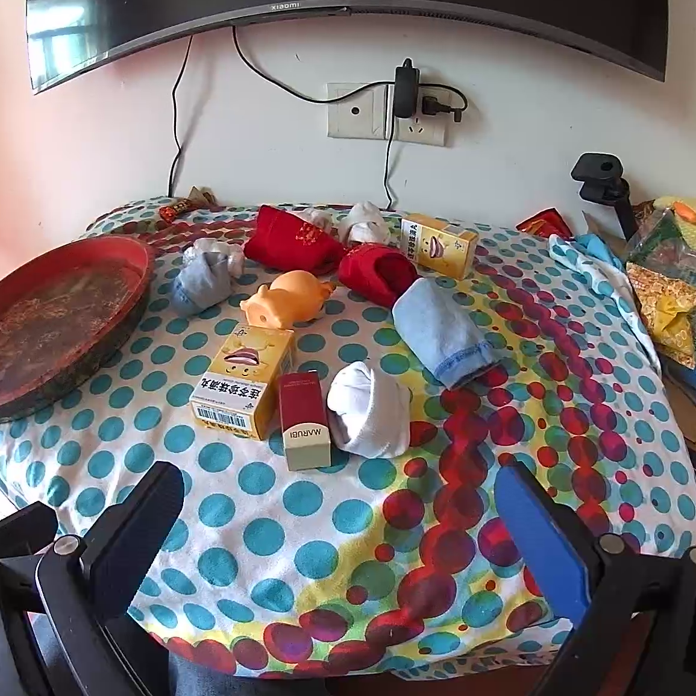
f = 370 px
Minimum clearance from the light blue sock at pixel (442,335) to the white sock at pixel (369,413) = 45 millimeters
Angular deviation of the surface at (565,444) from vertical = 90°
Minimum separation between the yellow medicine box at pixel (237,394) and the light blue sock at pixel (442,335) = 89 millimeters
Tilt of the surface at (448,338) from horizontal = 20°
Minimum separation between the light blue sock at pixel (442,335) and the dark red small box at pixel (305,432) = 86 millimeters
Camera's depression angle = 43°
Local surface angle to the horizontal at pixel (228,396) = 2°
